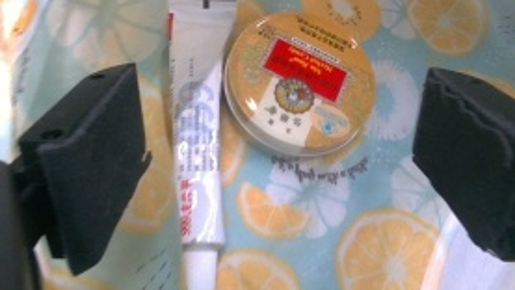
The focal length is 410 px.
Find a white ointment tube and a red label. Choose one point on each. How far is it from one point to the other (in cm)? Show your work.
White ointment tube: pixel (201, 10), depth ~ 19.9 cm
Red label: pixel (292, 62), depth ~ 18.6 cm
Gap across the image ~ 5.2 cm
Depth gap = 19.9 - 18.6 = 1.3 cm
Straight-line distance = sqrt(gap across the image**2 + depth gap**2) = sqrt(5.2**2 + 1.3**2) = 5.4 cm
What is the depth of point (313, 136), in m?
0.17
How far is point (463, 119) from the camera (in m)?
0.09
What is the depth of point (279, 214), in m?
0.18
